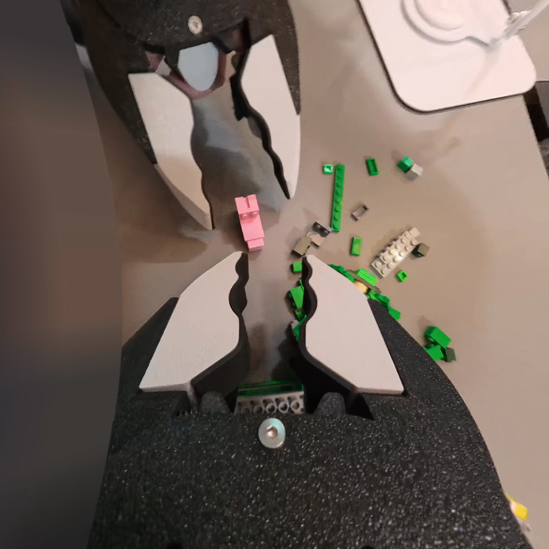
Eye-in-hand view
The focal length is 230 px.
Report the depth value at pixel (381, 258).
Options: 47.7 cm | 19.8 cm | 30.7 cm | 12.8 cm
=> 19.8 cm
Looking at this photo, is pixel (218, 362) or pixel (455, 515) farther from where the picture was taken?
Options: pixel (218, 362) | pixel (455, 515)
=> pixel (218, 362)
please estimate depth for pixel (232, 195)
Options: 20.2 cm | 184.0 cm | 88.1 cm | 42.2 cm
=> 20.2 cm
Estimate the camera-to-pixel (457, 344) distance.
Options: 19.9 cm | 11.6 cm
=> 19.9 cm
